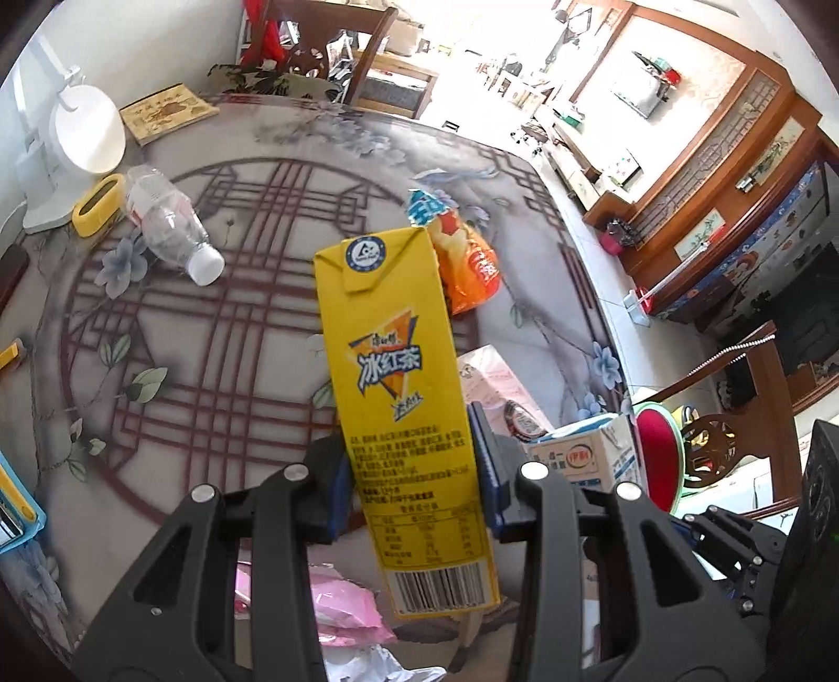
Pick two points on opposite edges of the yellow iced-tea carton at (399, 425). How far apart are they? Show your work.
Physical span ≈ 3.5 cm
Edges: (344, 437), (465, 413)
Span in the image = √((465 - 344)² + (437 - 413)²) = 123 px
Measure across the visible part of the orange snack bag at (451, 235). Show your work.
Physical span ≈ 11.7 cm
Edges: (433, 194), (483, 304)
Span in the image = √((483 - 433)² + (304 - 194)²) = 121 px
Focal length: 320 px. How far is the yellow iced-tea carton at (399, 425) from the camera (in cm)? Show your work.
Depth = focal length × physical span / span in the image = 320 × 3.5 / 123 = 9.1 cm
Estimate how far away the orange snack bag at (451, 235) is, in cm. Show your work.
Depth = focal length × physical span / span in the image = 320 × 11.7 / 121 = 30.9 cm
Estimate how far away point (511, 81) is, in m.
3.38
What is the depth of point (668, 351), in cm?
192.5
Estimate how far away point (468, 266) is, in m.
0.31
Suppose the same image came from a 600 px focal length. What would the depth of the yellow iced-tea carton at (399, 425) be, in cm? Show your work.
Depth = focal length × physical span / span in the image = 600 × 3.5 / 123 = 17.1 cm
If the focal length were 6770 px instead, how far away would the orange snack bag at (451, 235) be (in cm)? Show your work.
Depth = focal length × physical span / span in the image = 6770 × 11.7 / 121 = 654.6 cm
